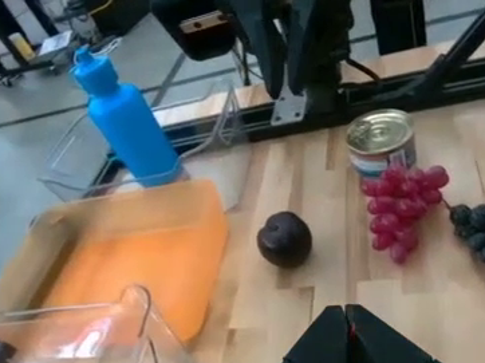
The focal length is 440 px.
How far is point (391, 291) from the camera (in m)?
0.42
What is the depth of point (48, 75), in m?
4.00
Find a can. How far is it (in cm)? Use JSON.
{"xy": [379, 133], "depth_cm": 52.3}
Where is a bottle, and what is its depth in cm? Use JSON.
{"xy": [121, 113], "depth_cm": 55.8}
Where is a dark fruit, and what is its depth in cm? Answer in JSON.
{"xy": [284, 239], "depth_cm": 44.5}
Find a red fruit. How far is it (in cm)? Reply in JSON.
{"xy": [383, 240], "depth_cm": 43.3}
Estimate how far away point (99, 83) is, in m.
0.54
